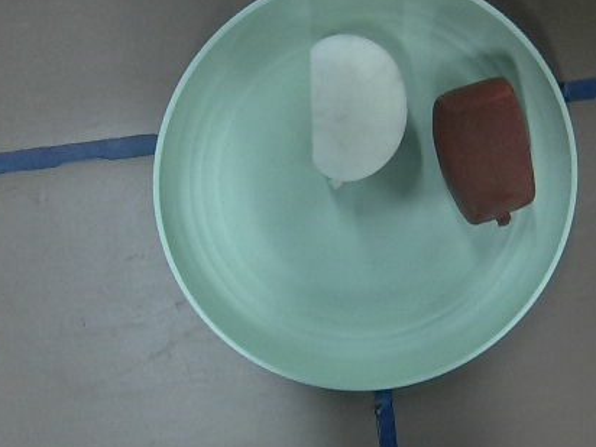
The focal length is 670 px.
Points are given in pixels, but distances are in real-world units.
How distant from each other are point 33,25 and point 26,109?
39mm

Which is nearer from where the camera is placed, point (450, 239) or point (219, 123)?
point (219, 123)

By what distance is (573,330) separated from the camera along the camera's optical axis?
0.362 m

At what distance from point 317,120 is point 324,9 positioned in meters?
0.052

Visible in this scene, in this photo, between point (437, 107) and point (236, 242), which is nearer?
point (437, 107)

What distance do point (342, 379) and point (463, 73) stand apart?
0.163 meters

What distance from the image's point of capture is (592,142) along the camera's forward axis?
1.105 ft

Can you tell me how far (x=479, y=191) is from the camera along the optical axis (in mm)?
298

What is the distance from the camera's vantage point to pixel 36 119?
0.328m

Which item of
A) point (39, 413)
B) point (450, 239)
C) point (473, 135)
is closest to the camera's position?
point (473, 135)

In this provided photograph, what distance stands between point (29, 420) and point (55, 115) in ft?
0.543

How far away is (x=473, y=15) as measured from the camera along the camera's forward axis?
298 mm

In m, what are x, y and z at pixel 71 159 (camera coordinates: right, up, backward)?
(-0.109, 0.031, -0.333)

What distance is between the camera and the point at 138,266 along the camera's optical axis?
1.139ft

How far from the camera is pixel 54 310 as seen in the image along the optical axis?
1.154ft

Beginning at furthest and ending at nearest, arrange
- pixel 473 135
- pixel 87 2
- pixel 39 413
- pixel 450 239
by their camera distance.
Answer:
pixel 39 413 → pixel 450 239 → pixel 87 2 → pixel 473 135

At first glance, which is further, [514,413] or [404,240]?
[514,413]

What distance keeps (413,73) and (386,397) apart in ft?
0.577

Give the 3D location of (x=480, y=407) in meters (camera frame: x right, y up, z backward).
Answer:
(0.104, -0.104, -0.373)

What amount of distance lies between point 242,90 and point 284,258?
3.38 inches

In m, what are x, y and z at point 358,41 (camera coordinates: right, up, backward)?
(0.026, 0.079, -0.292)

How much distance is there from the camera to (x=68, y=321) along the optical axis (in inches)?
13.92

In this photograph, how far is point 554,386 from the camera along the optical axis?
37.0cm
